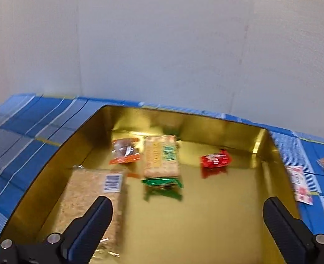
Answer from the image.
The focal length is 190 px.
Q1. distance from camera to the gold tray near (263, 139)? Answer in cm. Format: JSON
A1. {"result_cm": 26.8}

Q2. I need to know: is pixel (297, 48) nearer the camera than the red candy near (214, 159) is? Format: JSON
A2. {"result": false}

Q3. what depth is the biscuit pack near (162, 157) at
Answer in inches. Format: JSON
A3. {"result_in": 10.0}

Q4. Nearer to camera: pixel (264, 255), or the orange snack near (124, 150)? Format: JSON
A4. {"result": "pixel (264, 255)"}

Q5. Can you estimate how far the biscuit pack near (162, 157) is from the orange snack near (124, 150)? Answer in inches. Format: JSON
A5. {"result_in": 2.1}

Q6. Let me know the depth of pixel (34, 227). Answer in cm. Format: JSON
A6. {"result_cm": 15.8}

